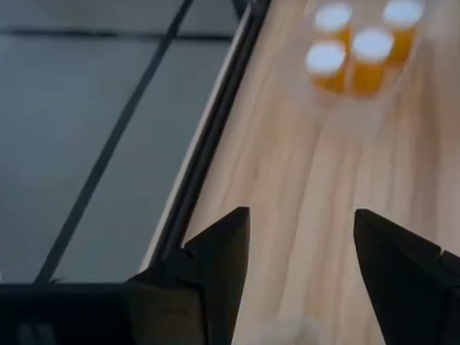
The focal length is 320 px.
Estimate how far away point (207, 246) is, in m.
0.08
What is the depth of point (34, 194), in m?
1.60
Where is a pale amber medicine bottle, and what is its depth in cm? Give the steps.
Position in the image: (372, 45)
Edges: (358, 95), (377, 28)
Size in the image = sqrt((377 - 358)^2 + (95 - 28)^2) = 70 px
Real size ≈ 8.2 cm
Depth = focal length * real size / size in the image = 320 * 8.2 / 70 = 37.5 cm
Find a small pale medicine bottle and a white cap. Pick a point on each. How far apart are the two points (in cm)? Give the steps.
Small pale medicine bottle: pixel (326, 57), depth ≈ 36.9 cm
White cap: pixel (332, 18), depth ≈ 39.6 cm
Offset across the image ≈ 6.0 cm
Depth offset = 39.6 - 36.9 = 2.7 cm
Total distance = sqrt(offset across the image^2 + depth offset^2) = sqrt(6.0^2 + 2.7^2) = 6.6 cm
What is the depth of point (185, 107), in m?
1.73
